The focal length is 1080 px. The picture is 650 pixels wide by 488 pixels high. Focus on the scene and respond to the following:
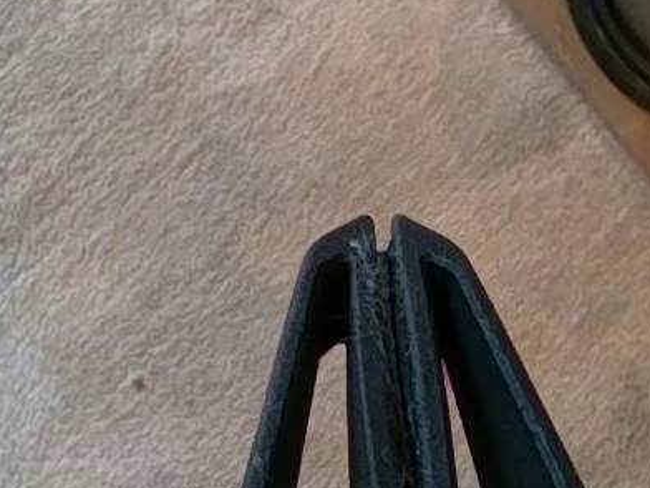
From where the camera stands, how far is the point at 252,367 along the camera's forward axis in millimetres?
672

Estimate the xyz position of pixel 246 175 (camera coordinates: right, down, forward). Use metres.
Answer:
(-0.051, -0.041, 0.690)

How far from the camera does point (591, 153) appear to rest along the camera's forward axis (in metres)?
0.707

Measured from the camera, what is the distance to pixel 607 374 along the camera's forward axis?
684mm

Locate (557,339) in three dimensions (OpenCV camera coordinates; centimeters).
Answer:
(14.4, 6.1, 68.6)

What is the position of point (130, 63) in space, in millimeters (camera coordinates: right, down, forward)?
(-125, -112, 698)

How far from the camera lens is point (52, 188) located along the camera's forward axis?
26.84 inches

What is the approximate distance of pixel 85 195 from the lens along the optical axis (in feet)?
2.238

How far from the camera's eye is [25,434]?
2.151 ft

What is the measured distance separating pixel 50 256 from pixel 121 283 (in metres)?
0.047

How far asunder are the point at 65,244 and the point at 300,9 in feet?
0.696

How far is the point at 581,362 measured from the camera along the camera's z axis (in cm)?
68.4

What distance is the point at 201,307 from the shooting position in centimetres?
67.5

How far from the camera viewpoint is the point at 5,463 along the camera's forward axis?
0.652m
